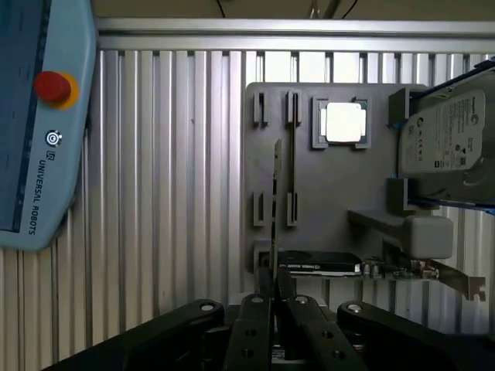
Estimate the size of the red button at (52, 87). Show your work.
Physical size ≈ 2.8 cm
Opposite edges: (52, 72), (52, 102)
Size in the image = 102 - 72 = 30 px
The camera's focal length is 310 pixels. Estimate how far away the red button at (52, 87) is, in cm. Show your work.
Distance = focal length × physical size / size in the image = 310 × 2.8 / 30 = 28.9 cm
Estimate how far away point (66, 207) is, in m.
0.320
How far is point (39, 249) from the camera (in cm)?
32.1
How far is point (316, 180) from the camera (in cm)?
34.3
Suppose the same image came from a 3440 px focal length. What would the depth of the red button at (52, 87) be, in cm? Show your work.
Distance = focal length × physical size / size in the image = 3440 × 2.8 / 30 = 321.1 cm
